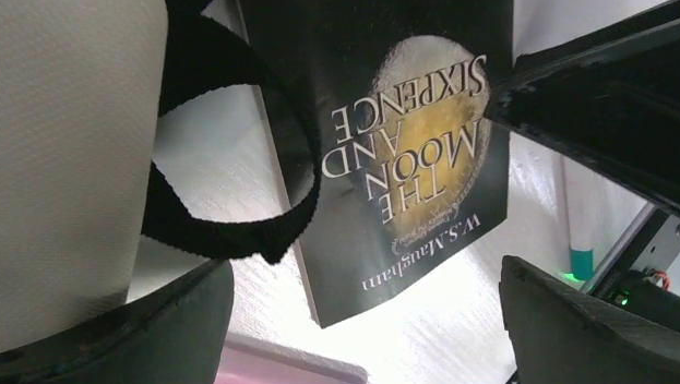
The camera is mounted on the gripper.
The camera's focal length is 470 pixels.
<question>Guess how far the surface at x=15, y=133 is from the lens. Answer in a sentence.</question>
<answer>The surface at x=15, y=133 appears at a camera distance of 0.069m.</answer>
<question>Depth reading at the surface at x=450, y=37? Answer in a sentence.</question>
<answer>The surface at x=450, y=37 sits 0.168m from the camera.</answer>
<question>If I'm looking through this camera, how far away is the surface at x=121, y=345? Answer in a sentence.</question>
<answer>In this image, the depth of the surface at x=121, y=345 is roughly 0.084m.</answer>
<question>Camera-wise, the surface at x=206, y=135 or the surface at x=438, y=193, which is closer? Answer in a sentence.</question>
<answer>Of the surface at x=206, y=135 and the surface at x=438, y=193, the lower depth value goes to the surface at x=206, y=135.</answer>
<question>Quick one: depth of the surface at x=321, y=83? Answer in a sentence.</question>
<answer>In camera coordinates, the surface at x=321, y=83 has a depth of 0.147m.</answer>
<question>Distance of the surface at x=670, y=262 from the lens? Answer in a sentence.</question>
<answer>The surface at x=670, y=262 sits 0.373m from the camera.</answer>
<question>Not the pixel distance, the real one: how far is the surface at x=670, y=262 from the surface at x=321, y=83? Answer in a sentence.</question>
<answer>distance from the surface at x=670, y=262 to the surface at x=321, y=83 is roughly 0.374m</answer>
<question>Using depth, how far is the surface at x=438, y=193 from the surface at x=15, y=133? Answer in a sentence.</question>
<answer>The surface at x=15, y=133 lies at a distance from the surface at x=438, y=193 of about 0.154m.</answer>
